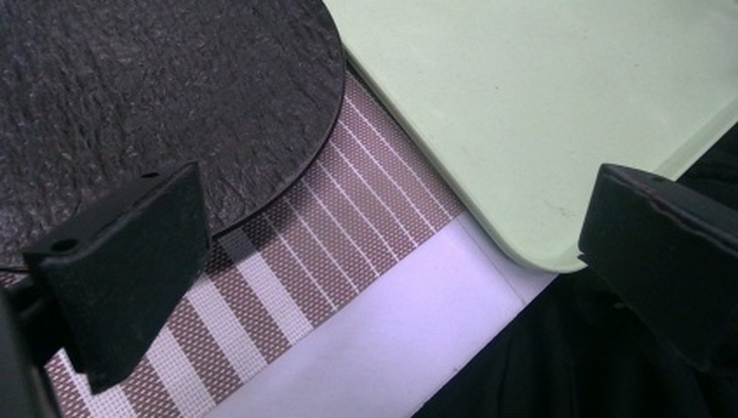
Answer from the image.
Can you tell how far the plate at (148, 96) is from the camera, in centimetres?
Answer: 18cm.
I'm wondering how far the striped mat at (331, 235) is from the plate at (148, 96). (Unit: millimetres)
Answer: 108mm.
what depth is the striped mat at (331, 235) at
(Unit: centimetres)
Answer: 18cm.
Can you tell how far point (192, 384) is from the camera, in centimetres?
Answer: 14cm.
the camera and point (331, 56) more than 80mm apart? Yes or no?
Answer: Yes.
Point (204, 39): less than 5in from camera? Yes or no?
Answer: No.
